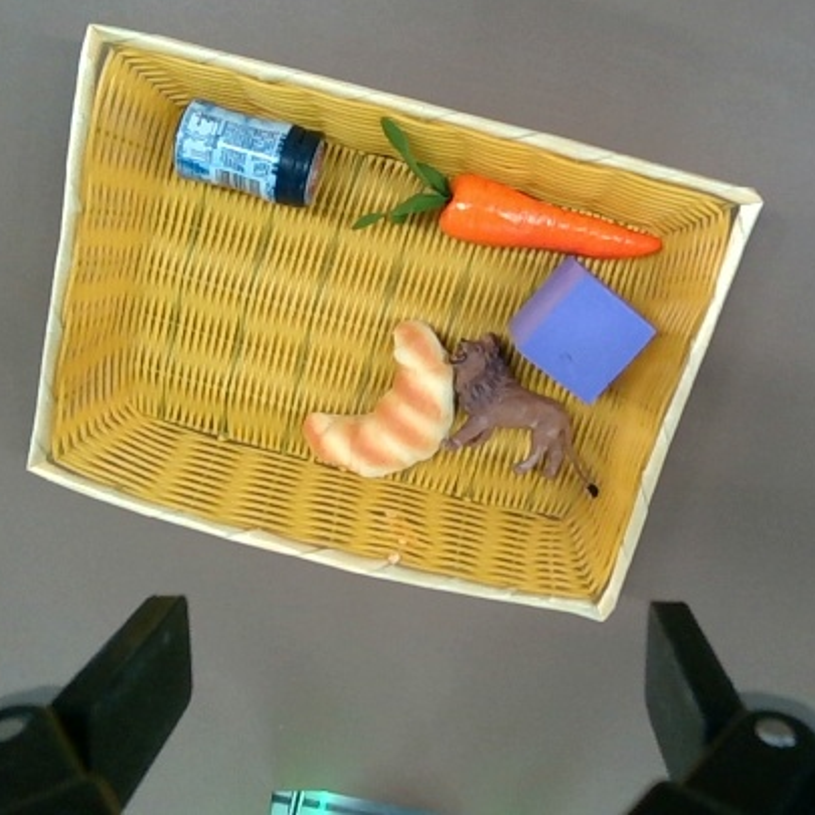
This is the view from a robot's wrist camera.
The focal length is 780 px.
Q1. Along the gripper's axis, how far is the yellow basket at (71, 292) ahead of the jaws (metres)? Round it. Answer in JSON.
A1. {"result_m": 0.31}

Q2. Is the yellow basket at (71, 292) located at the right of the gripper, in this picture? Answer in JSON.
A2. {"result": false}

